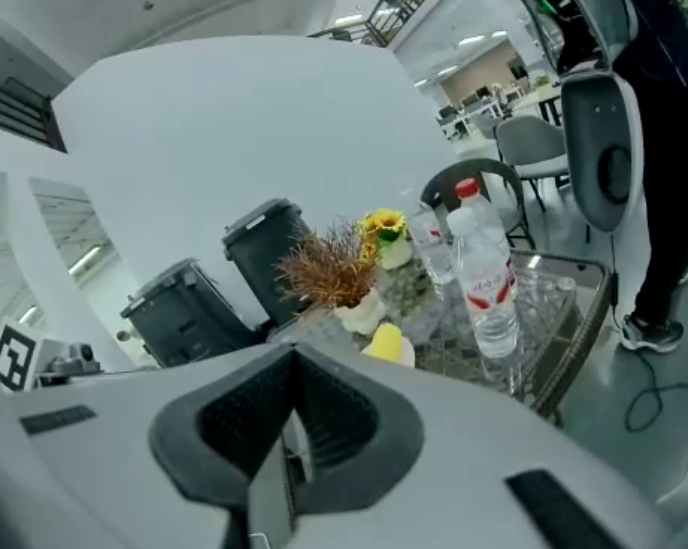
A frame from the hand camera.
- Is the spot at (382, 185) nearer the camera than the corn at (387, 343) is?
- No
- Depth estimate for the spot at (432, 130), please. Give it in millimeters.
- 2547 millimeters
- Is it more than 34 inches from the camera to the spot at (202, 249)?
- Yes
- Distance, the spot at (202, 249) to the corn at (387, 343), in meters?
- 1.826 meters
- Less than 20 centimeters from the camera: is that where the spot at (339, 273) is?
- No
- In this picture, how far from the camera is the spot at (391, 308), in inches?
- 22.7 inches
